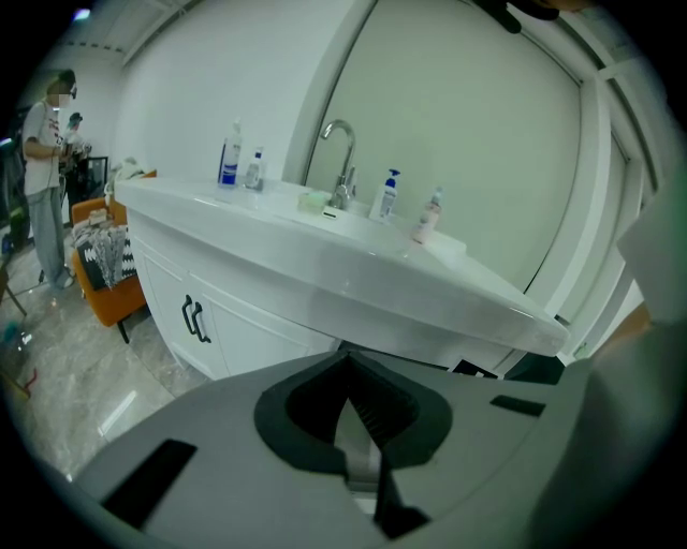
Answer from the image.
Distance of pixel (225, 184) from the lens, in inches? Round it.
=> Approx. 17 in
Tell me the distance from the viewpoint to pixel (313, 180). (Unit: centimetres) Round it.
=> Approx. 70 cm
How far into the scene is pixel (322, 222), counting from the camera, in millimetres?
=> Approx. 474 mm
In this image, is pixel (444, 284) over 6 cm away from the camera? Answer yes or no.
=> Yes
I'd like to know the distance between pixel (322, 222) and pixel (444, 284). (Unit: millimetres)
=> Approx. 418 mm
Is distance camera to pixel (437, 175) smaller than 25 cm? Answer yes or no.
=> No
